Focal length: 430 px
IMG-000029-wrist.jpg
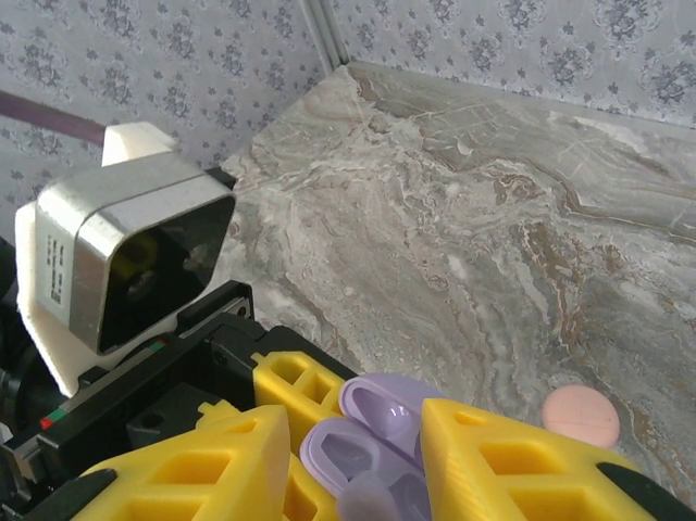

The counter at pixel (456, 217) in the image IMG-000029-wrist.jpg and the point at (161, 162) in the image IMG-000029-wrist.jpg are 16 in apart.
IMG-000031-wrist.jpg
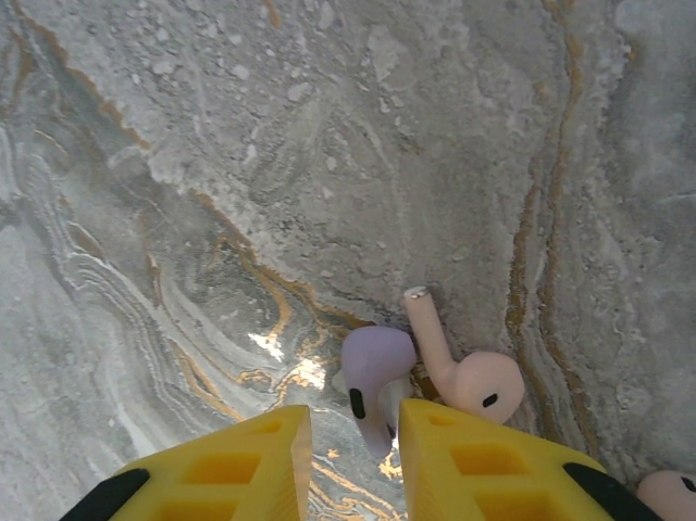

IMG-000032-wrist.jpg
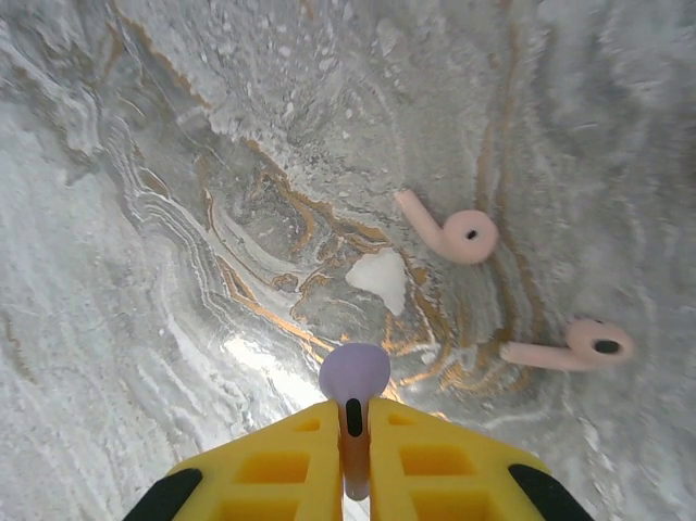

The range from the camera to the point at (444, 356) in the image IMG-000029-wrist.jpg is 15 in.
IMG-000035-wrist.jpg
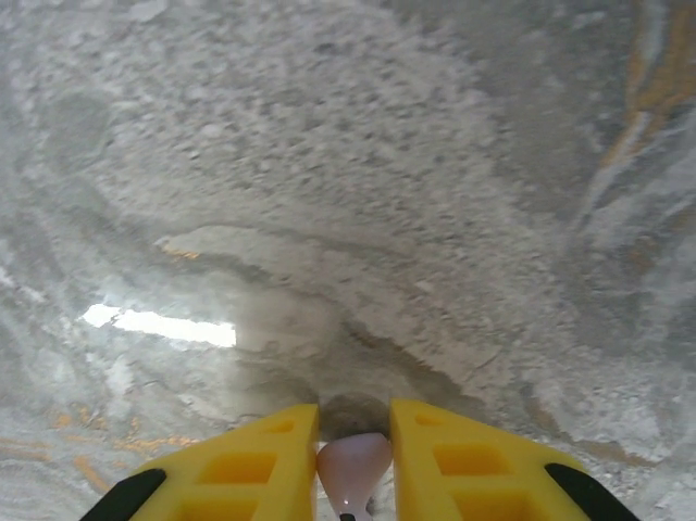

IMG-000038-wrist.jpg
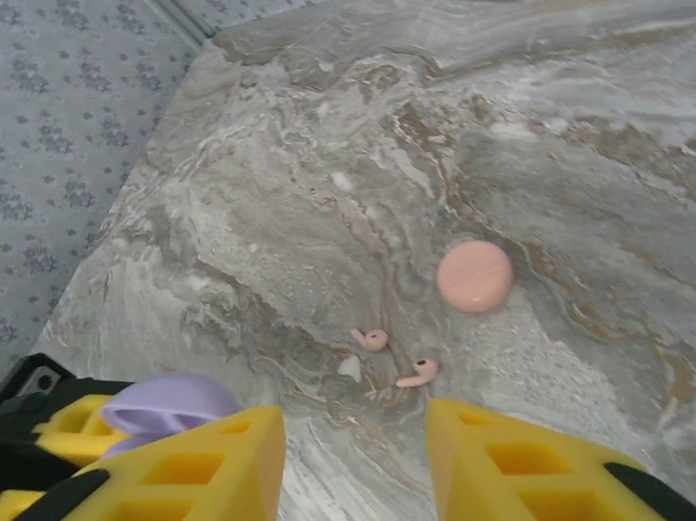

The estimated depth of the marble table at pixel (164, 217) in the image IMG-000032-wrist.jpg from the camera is 6 in.
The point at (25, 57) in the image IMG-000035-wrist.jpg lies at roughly 3 in from the camera.
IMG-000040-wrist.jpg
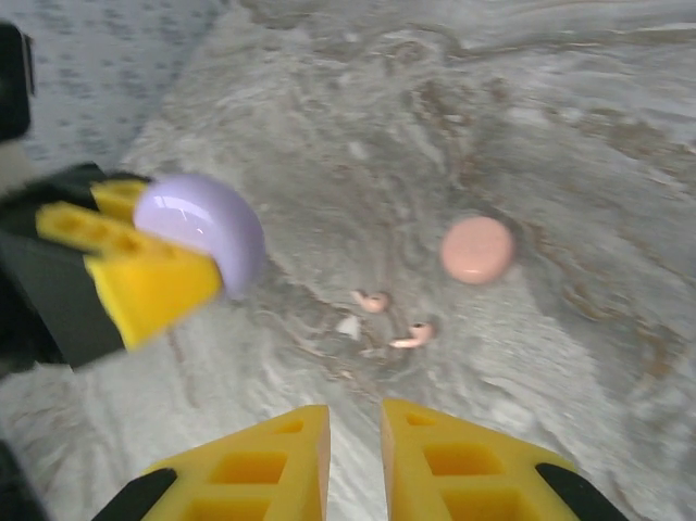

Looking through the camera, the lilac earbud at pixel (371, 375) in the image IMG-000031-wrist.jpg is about 4 in away.
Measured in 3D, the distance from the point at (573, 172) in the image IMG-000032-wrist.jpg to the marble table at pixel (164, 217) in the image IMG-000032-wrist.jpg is 5 in.
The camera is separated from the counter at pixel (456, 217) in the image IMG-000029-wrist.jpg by 18 in.
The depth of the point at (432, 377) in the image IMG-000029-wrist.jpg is 14 in.
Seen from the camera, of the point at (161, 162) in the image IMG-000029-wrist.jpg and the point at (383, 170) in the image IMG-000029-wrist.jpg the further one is the point at (383, 170) in the image IMG-000029-wrist.jpg.
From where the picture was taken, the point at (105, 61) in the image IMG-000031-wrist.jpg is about 4 in away.
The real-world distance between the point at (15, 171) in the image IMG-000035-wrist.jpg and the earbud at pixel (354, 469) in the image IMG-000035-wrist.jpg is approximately 3 in.
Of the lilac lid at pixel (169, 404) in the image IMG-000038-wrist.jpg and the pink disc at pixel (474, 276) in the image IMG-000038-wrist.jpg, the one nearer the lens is the lilac lid.
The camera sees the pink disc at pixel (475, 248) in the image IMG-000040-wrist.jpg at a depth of 11 in.
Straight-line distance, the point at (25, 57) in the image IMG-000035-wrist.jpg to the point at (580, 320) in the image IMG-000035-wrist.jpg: 4 in.
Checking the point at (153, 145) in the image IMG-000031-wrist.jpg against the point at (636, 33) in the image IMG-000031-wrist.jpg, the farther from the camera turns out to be the point at (153, 145) in the image IMG-000031-wrist.jpg.
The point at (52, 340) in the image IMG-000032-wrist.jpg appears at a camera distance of 7 in.
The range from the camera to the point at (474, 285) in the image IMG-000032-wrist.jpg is 5 in.
